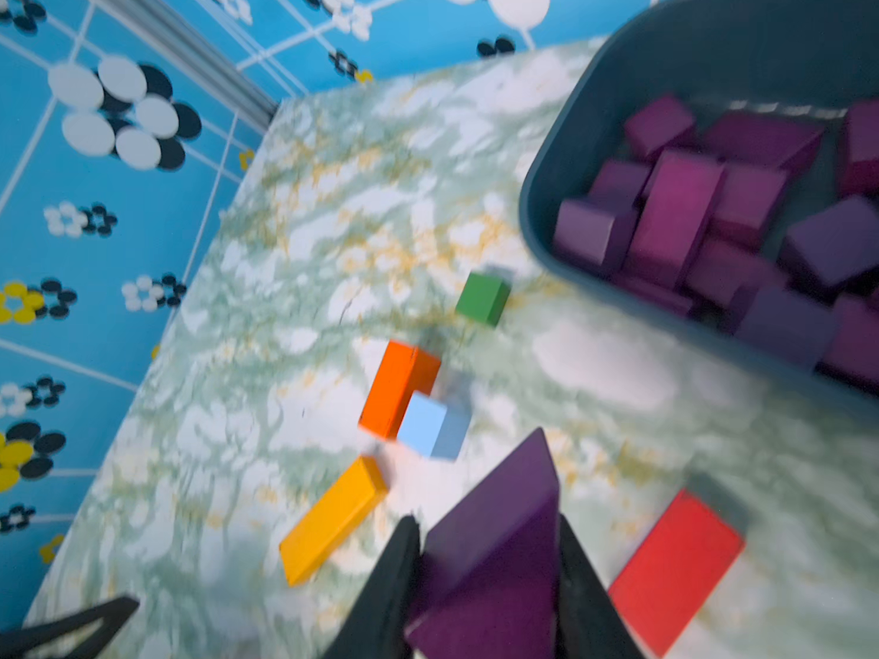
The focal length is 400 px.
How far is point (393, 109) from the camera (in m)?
0.421
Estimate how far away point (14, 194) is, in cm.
44.3
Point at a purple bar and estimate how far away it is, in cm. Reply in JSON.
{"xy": [688, 175], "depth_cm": 19.4}
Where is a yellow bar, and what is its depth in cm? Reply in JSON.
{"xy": [350, 500], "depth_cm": 26.4}
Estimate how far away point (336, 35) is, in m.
0.447
